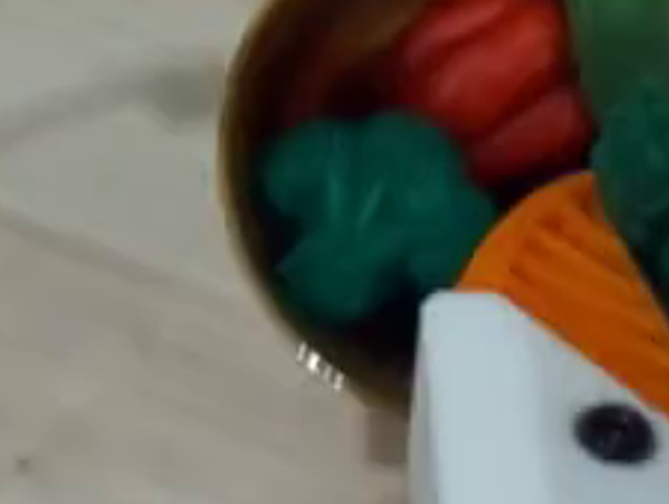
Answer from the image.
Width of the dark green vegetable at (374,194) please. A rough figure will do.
46 mm.
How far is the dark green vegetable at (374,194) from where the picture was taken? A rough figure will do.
277 mm.
